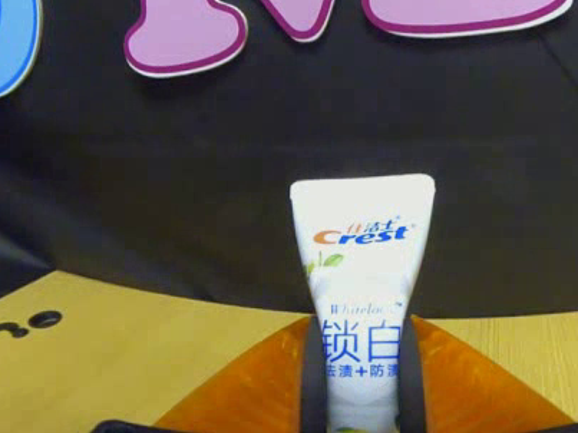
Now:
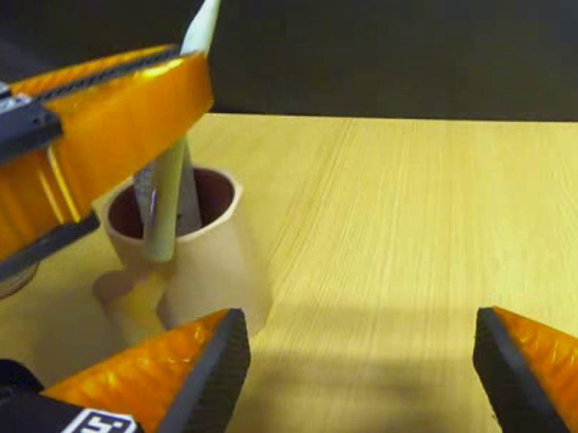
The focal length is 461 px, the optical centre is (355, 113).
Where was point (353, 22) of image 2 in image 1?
[514, 235]
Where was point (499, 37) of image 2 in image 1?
out of view
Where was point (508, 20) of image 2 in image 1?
out of view
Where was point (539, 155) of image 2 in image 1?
out of view
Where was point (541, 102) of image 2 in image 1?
out of view
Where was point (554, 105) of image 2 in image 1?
out of view
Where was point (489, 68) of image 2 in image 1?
out of view
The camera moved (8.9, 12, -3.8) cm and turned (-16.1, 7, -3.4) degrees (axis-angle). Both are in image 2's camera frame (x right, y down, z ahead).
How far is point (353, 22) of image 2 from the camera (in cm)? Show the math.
In image 1: (514, 235)
Lens distortion: too large to triangulate
Depth ≈ 44.9 cm
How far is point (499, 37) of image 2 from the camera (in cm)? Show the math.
In image 1: out of view, so can't triangulate
Depth ≈ 43.9 cm
